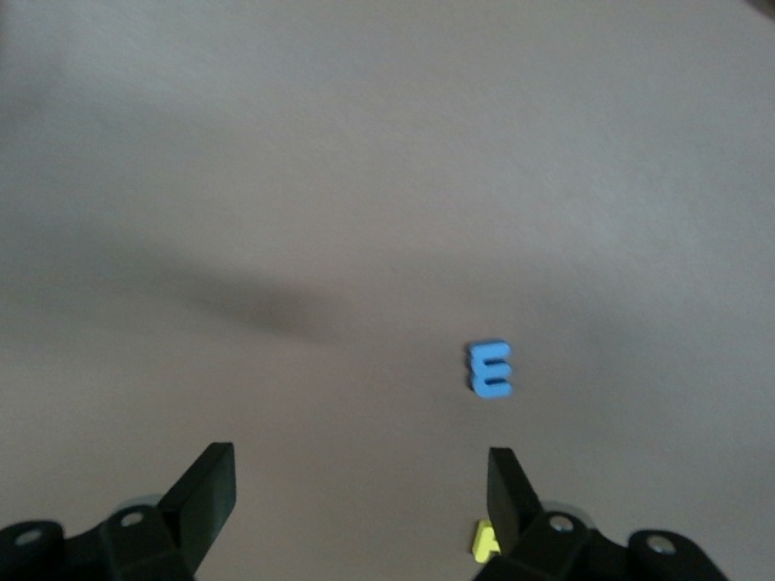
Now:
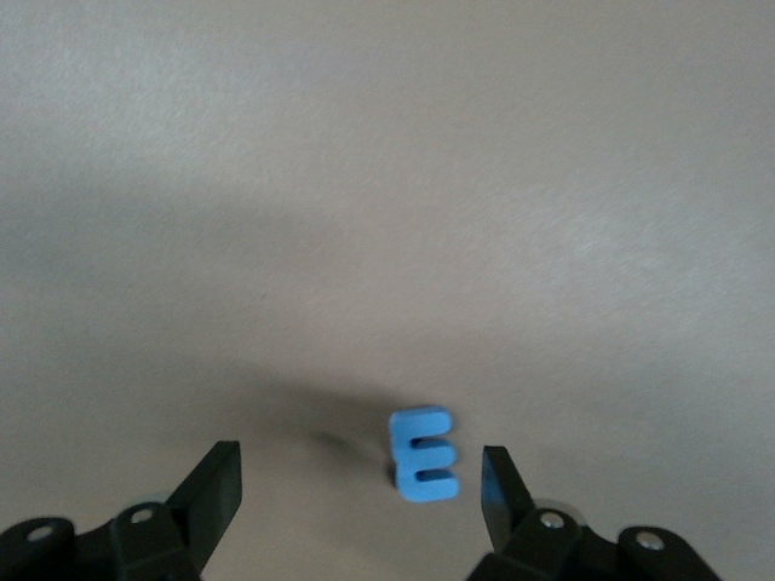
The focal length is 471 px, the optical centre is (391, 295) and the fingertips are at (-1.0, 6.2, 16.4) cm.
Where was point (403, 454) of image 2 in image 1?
[478, 368]
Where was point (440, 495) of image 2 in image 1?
[501, 394]
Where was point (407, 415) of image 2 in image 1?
[482, 345]
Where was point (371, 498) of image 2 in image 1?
[455, 395]
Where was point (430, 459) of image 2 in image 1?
[495, 371]
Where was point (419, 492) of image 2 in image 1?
[488, 391]
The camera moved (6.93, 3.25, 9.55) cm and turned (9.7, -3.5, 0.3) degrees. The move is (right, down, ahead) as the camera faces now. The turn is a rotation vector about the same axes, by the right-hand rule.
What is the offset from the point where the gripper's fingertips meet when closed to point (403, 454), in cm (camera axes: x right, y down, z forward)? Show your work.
Same point in image 1: (478, 368)
Lens distortion: small
Without the rotation = (478, 368) rotated by (-9.7, 3.5, -0.3) degrees = (513, 454)
Shift in x = 513 - 403 = 110 px
Pixels from centre = 513 - 391 = 122 px
Depth = (focal length * move right - pixels from centre * move ahead) / shift = (471 * 6.93 - 122 * 9.55) / 110 = (3264.03 - 1165.1) / 110 = 2098.93 / 110 = 19.1 cm
Right of the camera = (x - centre x) * depth / focal length = (403 - 391) * 19.1 / 471 = 0.5 cm
Down from the camera = (y - centre y) * depth / focal length = (454 - 295) * 19.1 / 471 = 6.4 cm
Offset = (right, down, depth) - fingertips = (0.5, 6.4, 19.1) - (-1.0, 6.2, 16.4) = (1.5, 0.2, 2.7) cm
Would the fingertips close on that exact spot? no
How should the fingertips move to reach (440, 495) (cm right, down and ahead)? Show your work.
Same point in image 1: (501, 394)
Lens distortion: small
Without the rotation = (501, 394) rotated by (-9.7, 3.5, -0.3) degrees = (539, 483)
Shift in x = 539 - 440 = 99 px
Pixels from centre = 539 - 391 = 148 px
Depth = (focal length * move right - pixels from centre * move ahead) / shift = (471 * 6.93 - 148 * 9.55) / 99 = (3264.03 - 1413.4) / 99 = 1850.63 / 99 = 18.7 cm
Right of the camera = (x - centre x) * depth / focal length = (440 - 391) * 18.7 / 471 = 1.9 cm
Down from the camera = (y - centre y) * depth / focal length = (495 - 295) * 18.7 / 471 = 7.9 cm
Offset = (right, down, depth) - fingertips = (1.9, 7.9, 18.7) - (-1.0, 6.2, 16.4) = (2.9, 1.7, 2.3) cm
Would the fingertips close on that exact spot? no
